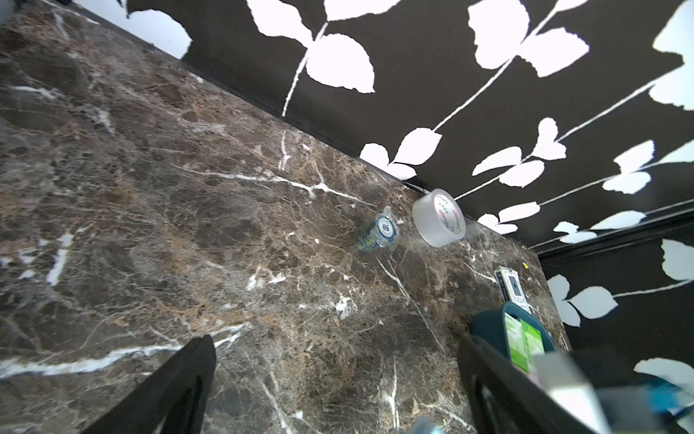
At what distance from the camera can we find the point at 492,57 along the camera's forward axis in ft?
1.080

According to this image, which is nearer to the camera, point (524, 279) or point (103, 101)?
point (103, 101)

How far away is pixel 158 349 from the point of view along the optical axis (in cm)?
19.9

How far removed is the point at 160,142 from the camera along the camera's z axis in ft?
0.873

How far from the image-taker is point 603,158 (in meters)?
0.461

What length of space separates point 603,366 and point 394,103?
0.359 metres

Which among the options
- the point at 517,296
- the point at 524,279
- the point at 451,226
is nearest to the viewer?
the point at 451,226

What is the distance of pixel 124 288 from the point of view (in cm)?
20.3

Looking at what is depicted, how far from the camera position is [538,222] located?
654 mm

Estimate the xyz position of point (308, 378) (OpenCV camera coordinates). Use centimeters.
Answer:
(-3.3, 16.3, 25.3)

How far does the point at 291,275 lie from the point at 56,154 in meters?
0.237

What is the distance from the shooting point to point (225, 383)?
214 millimetres

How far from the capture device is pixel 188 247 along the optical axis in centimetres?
24.1

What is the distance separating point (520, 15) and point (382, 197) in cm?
28.4

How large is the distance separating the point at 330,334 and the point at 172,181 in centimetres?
23.6

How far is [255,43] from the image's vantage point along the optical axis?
1.071 ft

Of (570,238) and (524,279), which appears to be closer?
(524,279)

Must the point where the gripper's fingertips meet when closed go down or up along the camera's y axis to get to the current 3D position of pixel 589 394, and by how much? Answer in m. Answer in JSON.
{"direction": "down", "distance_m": 0.045}

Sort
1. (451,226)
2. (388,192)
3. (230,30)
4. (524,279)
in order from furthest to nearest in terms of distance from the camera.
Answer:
(524,279), (451,226), (388,192), (230,30)

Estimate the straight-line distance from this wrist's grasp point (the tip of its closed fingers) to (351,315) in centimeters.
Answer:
22.8

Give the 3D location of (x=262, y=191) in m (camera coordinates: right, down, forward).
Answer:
(-0.101, -0.023, 0.311)

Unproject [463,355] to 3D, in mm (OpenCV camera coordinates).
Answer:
(48, 53, 95)

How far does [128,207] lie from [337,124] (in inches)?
12.32

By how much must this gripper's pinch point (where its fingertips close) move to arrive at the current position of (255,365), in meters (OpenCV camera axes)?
(-0.082, 0.088, 0.136)

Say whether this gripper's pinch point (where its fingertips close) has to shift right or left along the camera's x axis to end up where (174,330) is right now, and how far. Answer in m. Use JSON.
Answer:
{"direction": "left", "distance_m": 0.143}

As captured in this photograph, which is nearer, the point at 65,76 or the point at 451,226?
the point at 65,76

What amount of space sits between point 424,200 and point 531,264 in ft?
1.576
